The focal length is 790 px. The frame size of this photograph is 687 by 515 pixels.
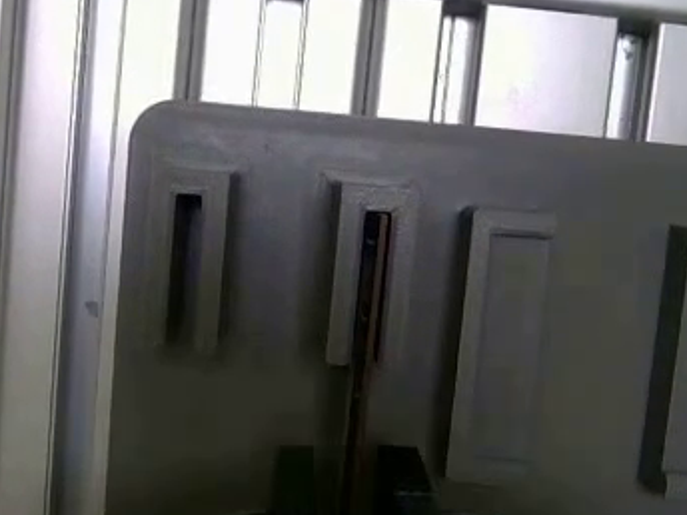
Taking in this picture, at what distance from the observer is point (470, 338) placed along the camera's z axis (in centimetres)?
16.6

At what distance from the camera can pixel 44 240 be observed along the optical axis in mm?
173

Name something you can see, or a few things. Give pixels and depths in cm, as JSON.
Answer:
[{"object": "grey fixture tray", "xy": [582, 174], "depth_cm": 17.3}]

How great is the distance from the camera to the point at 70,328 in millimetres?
175

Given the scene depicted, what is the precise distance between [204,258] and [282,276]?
1.8 centimetres

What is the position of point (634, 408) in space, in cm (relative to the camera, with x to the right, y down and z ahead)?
(6.4, 3.3, 17.8)

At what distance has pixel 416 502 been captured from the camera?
0.13 metres

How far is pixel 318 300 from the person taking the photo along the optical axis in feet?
0.54

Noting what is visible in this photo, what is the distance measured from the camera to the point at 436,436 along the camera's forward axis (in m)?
0.17

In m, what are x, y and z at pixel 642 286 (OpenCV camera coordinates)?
(0.064, 0.006, 0.176)

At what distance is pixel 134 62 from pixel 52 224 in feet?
0.13

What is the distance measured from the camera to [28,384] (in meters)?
0.17

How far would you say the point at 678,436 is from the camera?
174 mm

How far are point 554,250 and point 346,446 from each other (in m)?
0.06
